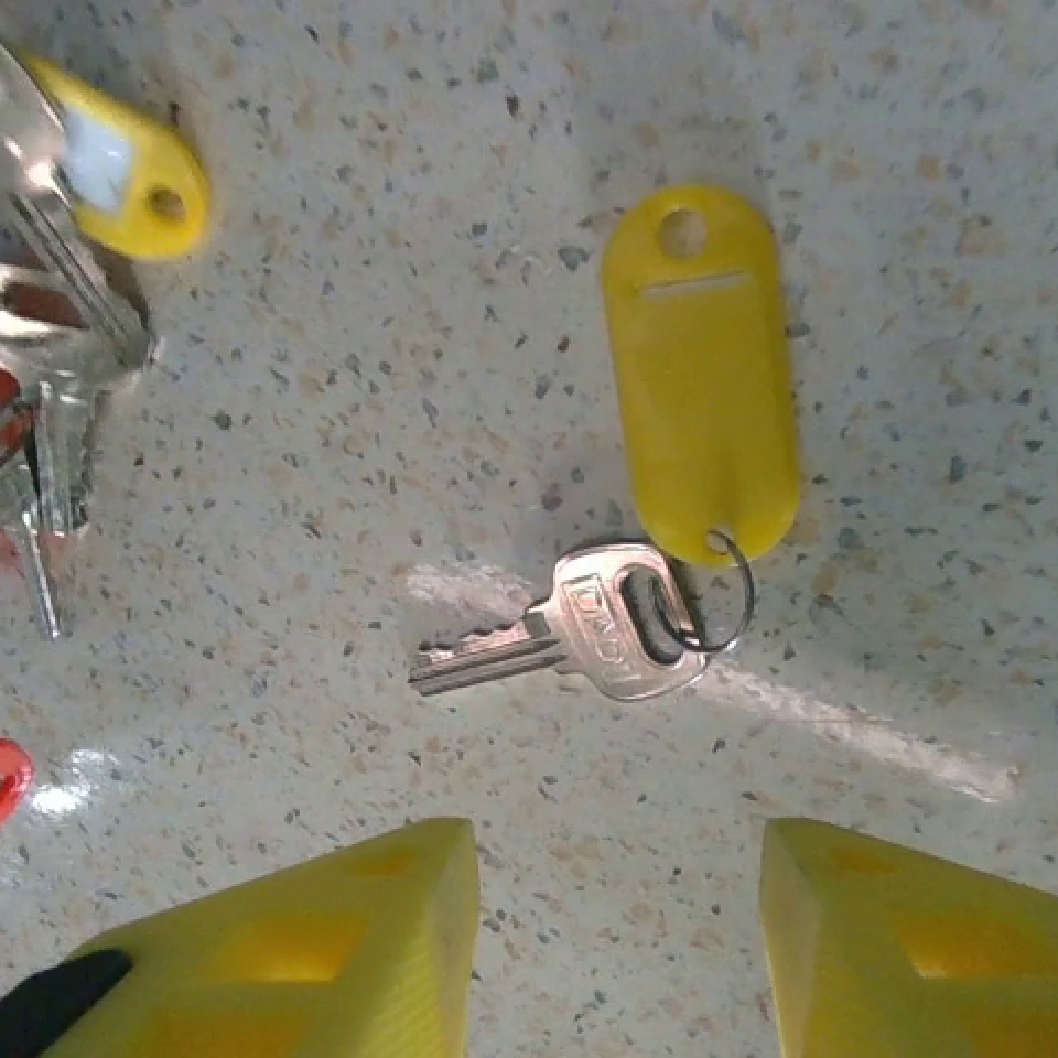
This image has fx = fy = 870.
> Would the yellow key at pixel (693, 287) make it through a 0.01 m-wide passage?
no
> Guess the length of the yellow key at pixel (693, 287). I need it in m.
Maybe 0.048 m.
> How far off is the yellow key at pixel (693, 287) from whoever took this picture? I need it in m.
That's 0.107 m.
